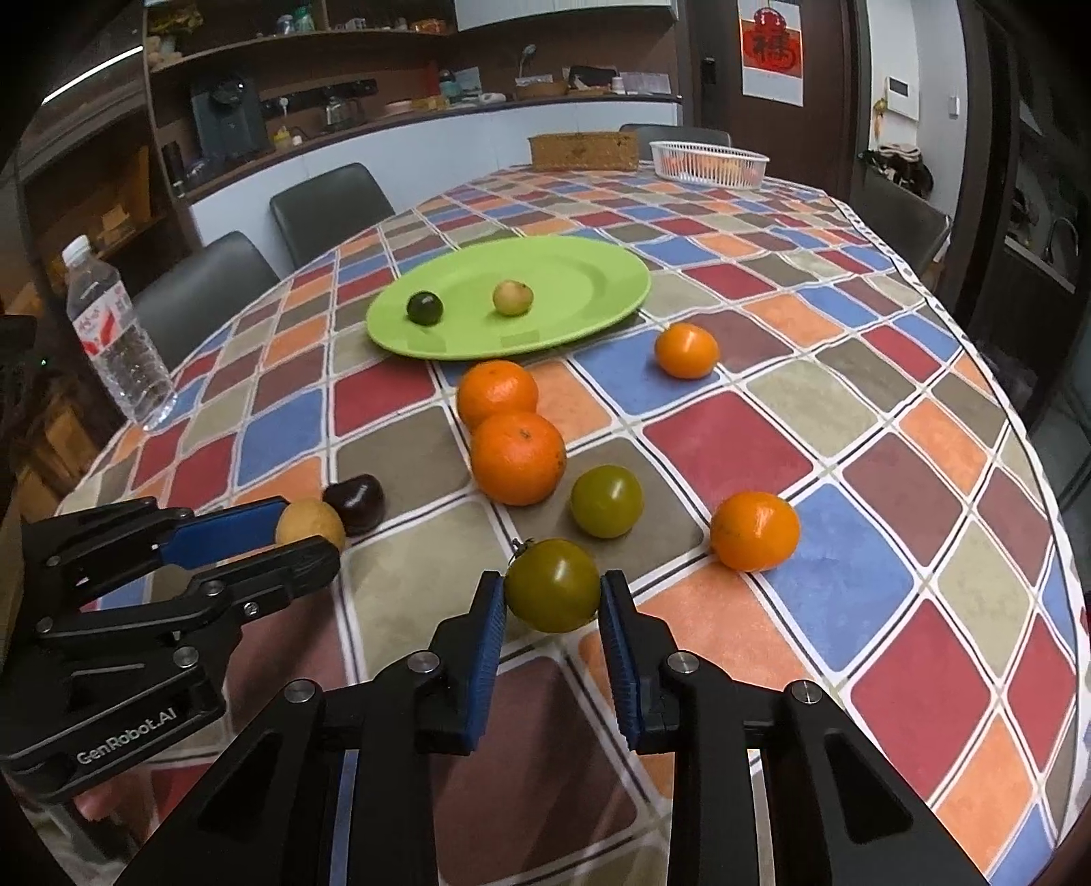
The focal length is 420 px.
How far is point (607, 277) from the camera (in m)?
0.304
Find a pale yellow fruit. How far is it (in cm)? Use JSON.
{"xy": [305, 518], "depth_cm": 12.9}
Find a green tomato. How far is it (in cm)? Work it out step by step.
Pixel: (607, 496)
Edges: (595, 467), (618, 536)
Span in the image = √((618 - 595)² + (536 - 467)²) = 73 px
True span ≈ 2.8 cm
Distance from the camera = focal length × true span / span in the image = 420 × 2.8 / 73 = 16.1 cm
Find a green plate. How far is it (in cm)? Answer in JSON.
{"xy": [588, 284], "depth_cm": 30.9}
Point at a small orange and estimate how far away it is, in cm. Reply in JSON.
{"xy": [755, 527], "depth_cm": 13.4}
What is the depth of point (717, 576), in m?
0.149
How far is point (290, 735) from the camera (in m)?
0.051
